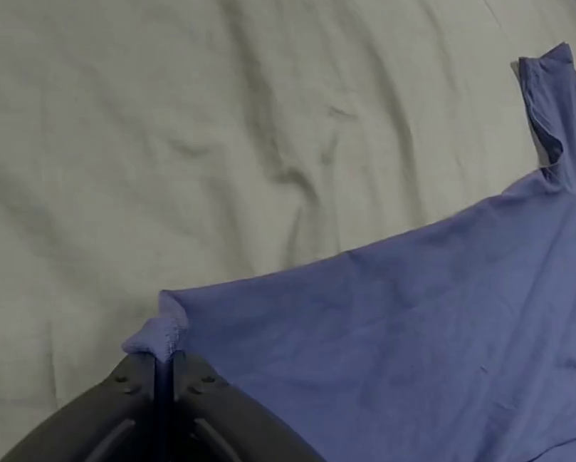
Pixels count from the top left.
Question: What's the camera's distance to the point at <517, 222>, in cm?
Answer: 29.9cm or so.

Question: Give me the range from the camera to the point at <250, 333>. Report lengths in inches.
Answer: Its depth is about 7.6in.

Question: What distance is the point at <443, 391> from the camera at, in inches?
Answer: Approximately 9.2in.

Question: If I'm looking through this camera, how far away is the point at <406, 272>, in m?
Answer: Somewhere near 0.241m.

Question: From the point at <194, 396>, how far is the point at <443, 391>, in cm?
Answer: I'd say 20.0cm.

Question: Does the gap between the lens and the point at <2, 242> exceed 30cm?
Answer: no

